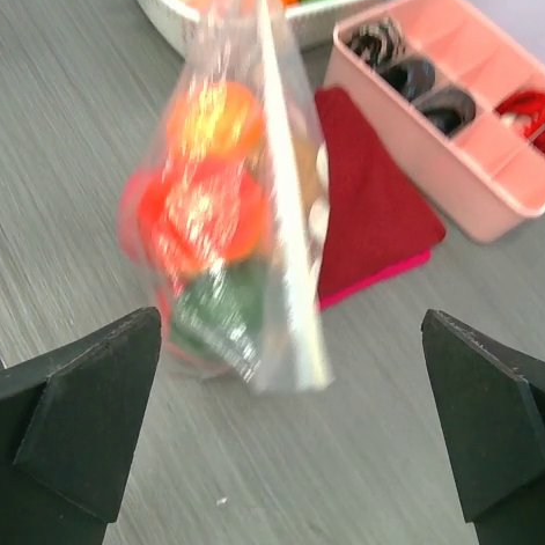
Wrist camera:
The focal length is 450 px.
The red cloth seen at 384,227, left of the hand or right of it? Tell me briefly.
My answer: right.

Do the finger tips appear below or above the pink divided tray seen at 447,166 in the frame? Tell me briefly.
The finger tips appear below the pink divided tray seen at 447,166 in the frame.

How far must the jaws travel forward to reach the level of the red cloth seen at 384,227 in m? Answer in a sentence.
That'd be 0.247 m.

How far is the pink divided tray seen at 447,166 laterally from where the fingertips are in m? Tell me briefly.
For the pink divided tray: 0.162 m to the right.

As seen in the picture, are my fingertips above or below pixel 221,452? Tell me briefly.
The fingertips appear above pixel 221,452 in the picture.

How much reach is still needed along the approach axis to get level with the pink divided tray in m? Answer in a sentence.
That'd be 0.314 m.

